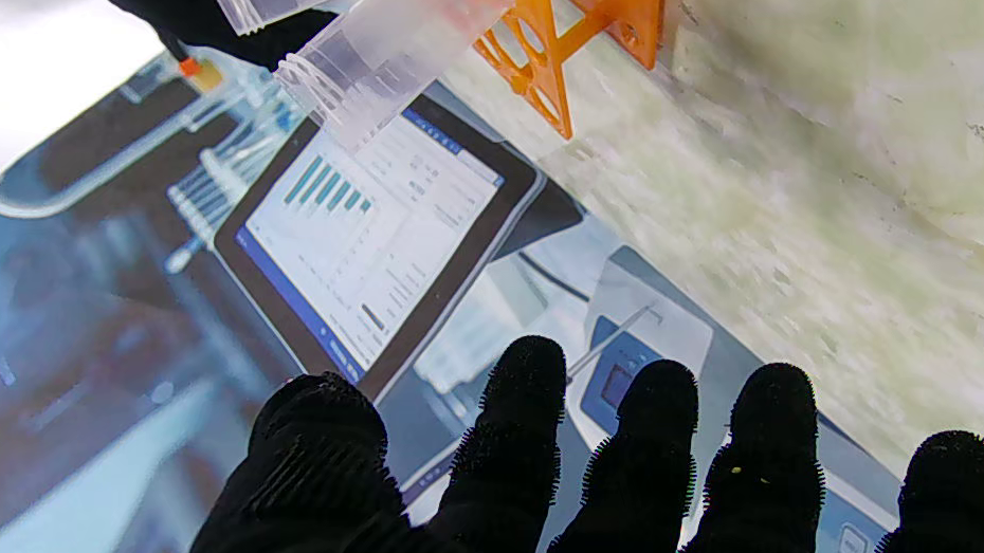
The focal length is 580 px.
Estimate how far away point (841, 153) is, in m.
0.200
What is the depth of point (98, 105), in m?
0.877
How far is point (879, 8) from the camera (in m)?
0.148
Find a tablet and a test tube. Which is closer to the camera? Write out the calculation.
Tablet: pixel (357, 239), depth: about 76.4 cm
Test tube: pixel (455, 10), depth: about 18.1 cm
Depths: 18.1 < 76.4
Closer: test tube
